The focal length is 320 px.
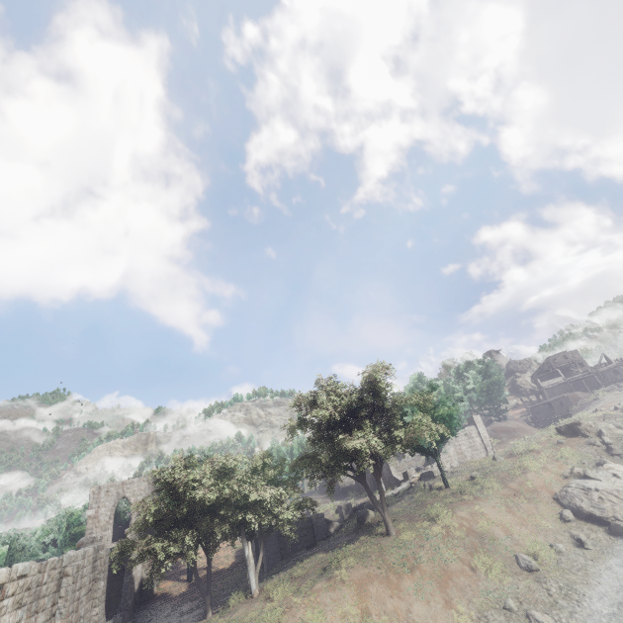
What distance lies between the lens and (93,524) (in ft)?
99.7

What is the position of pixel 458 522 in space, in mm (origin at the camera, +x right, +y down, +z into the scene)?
(10089, 14597, 21681)

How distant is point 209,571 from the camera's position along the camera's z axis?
22035 mm

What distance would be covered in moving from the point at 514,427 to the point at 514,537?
104 feet

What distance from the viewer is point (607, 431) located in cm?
3108

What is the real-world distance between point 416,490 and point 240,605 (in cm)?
1881

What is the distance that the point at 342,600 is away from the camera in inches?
642

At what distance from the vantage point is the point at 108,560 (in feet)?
62.9

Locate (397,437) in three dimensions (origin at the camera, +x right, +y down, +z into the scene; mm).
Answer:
(6331, 9431, 23393)

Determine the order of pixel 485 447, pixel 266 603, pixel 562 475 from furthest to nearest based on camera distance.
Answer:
pixel 485 447 > pixel 562 475 > pixel 266 603

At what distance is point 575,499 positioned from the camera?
2353 cm

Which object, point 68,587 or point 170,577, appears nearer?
point 68,587

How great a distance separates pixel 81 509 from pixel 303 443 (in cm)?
4499

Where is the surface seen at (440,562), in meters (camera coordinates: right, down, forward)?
(7.68, 15.00, 18.76)

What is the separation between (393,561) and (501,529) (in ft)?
28.0

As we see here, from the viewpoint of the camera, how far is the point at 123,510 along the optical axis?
47.2 metres

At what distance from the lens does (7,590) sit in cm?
998

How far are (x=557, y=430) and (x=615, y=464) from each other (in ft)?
22.4

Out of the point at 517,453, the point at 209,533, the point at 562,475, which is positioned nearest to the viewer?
the point at 209,533

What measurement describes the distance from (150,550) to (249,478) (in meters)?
7.35

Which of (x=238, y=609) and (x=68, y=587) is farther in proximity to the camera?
(x=238, y=609)

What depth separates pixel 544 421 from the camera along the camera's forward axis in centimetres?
5003

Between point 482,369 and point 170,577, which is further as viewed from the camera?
point 482,369
